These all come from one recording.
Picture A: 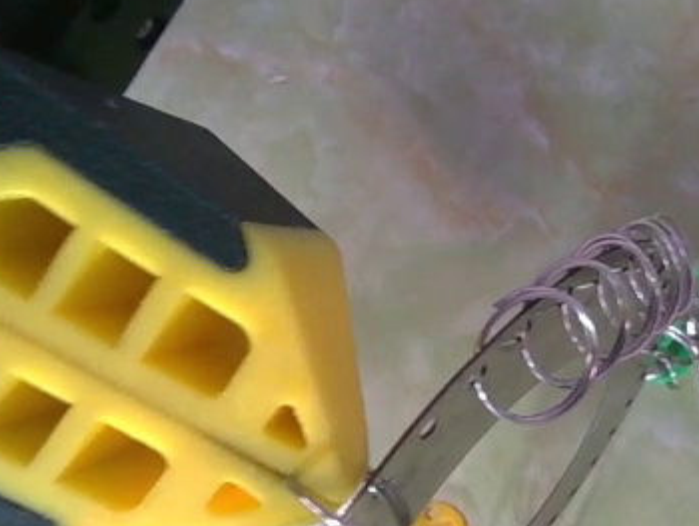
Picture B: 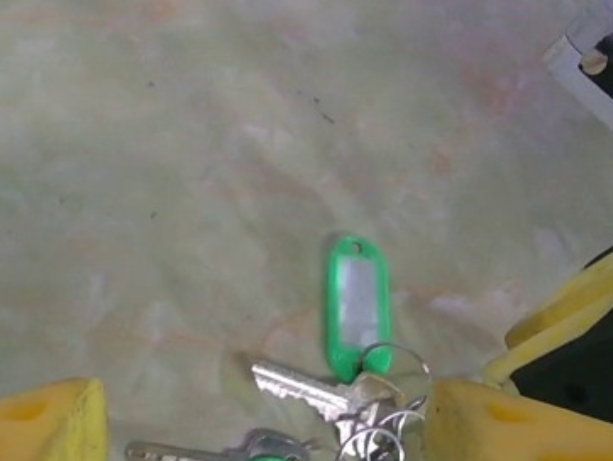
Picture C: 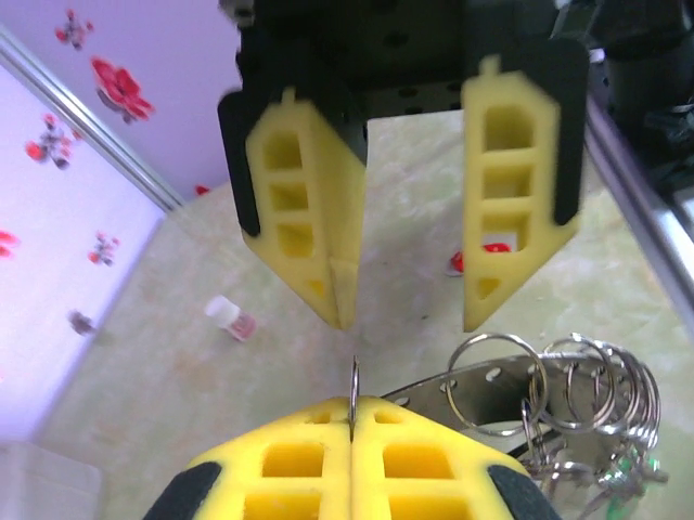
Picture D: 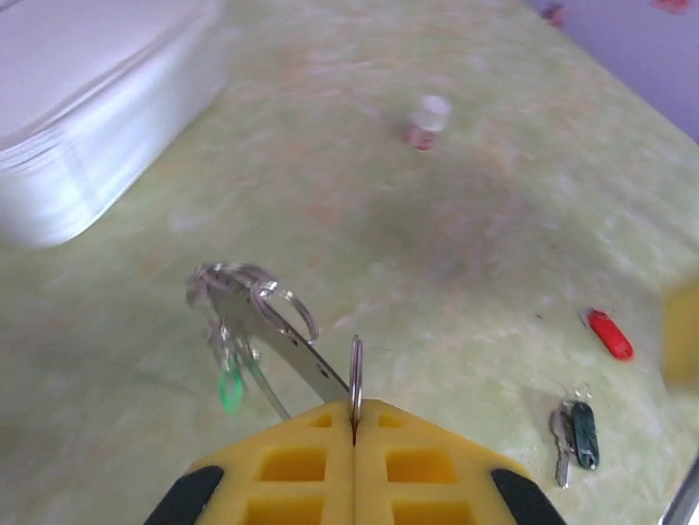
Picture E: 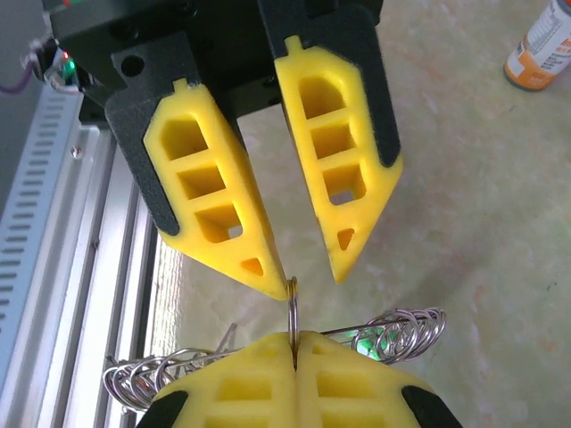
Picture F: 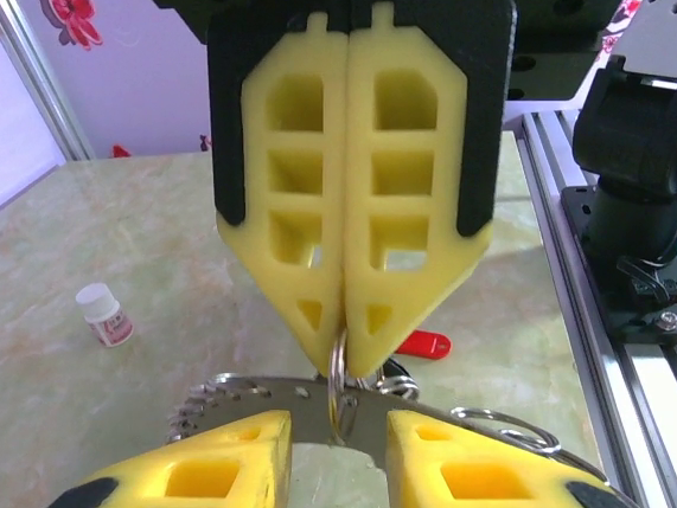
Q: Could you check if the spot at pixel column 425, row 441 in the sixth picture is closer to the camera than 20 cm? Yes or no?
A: yes
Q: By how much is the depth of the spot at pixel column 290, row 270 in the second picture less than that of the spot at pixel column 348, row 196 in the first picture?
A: 9.8 cm
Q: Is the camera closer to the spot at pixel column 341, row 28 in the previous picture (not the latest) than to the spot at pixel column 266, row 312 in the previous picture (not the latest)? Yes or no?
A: yes
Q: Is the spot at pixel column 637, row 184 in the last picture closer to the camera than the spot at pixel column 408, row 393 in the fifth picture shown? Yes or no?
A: no
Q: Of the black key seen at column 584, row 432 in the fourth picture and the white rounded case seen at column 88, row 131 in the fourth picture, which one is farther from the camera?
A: the black key
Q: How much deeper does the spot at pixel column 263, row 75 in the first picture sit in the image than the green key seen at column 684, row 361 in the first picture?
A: around 12.6 cm
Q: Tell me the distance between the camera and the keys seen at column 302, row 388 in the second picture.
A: around 21.1 cm
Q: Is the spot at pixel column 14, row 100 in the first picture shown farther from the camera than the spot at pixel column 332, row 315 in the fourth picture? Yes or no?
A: no
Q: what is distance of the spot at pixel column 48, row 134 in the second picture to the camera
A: around 20.2 cm
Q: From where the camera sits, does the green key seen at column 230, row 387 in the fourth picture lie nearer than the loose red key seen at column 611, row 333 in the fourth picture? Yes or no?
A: yes
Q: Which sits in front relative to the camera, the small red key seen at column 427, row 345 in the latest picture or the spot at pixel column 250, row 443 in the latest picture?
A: the spot at pixel column 250, row 443 in the latest picture
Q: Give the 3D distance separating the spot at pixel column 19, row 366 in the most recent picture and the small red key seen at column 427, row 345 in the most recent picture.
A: around 34.3 cm
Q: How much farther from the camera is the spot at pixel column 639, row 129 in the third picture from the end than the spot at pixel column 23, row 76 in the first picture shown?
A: 47.2 cm
